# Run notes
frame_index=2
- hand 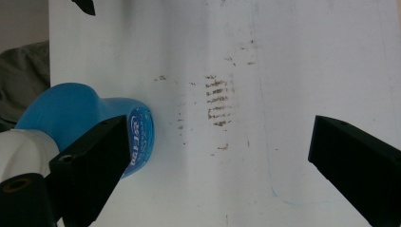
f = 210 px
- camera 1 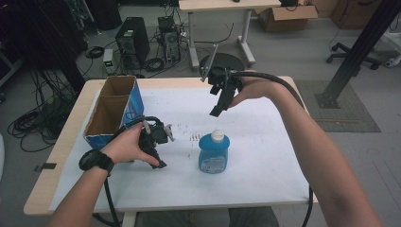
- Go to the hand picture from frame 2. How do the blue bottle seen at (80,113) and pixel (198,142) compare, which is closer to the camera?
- the blue bottle seen at (80,113)
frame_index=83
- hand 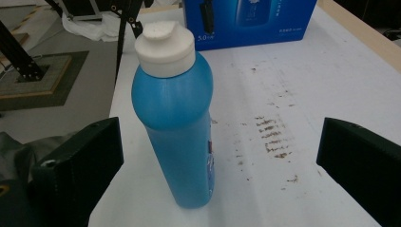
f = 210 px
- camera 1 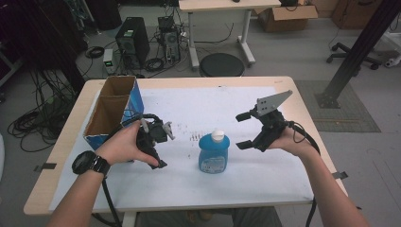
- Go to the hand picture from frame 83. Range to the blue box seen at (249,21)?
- 395 mm
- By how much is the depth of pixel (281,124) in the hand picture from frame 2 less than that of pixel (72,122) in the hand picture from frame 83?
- 877 mm
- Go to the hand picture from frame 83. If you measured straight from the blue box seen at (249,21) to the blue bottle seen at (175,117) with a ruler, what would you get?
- 349 mm
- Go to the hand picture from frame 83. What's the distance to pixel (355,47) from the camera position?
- 415 mm
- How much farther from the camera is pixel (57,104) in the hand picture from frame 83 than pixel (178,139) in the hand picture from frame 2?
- 976 mm
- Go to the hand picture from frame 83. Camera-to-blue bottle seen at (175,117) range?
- 116 mm
